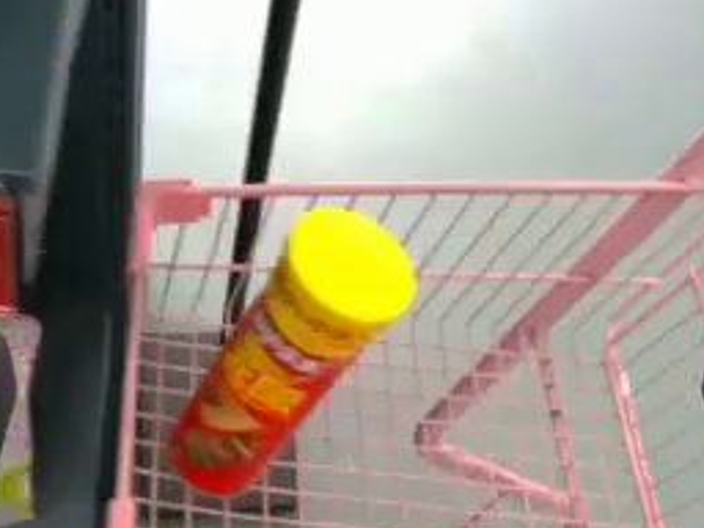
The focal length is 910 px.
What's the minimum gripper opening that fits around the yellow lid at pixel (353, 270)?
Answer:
6.6 centimeters
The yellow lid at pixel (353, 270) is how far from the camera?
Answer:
43.3 centimeters
